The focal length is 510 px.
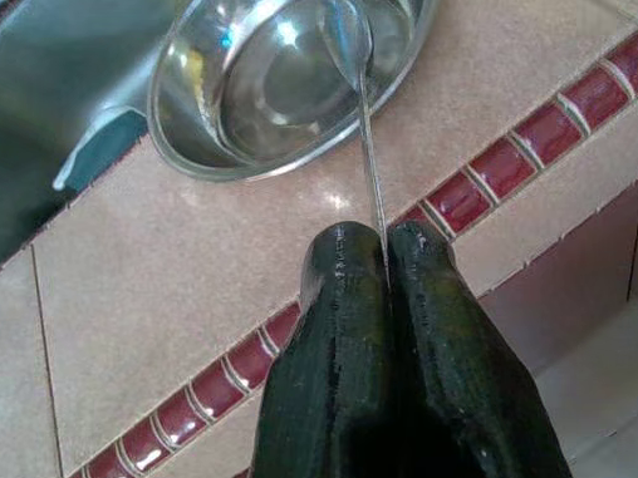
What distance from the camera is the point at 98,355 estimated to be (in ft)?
0.775

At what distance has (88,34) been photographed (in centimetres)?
54.0

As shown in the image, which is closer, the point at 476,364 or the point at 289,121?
the point at 476,364

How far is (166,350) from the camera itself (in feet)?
0.712

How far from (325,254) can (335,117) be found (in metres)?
0.142

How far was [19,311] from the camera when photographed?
10.99 inches

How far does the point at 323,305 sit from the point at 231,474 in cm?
21.8

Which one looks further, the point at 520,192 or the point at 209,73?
the point at 209,73

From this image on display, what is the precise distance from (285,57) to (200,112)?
0.170ft

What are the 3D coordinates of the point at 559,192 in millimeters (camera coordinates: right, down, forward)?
(93, -18, 191)

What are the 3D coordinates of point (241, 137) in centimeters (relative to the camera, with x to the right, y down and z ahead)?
(-3.8, -5.0, 24.9)

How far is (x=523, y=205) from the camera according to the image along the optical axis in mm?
186

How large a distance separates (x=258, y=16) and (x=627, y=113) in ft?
0.606

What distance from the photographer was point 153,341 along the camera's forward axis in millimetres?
222

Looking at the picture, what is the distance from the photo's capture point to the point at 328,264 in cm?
8.5

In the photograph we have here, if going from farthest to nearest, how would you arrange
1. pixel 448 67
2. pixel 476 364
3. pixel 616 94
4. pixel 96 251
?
1. pixel 96 251
2. pixel 448 67
3. pixel 616 94
4. pixel 476 364

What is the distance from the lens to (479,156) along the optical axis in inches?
7.04

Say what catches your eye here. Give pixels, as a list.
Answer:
- spoon (356, 77)
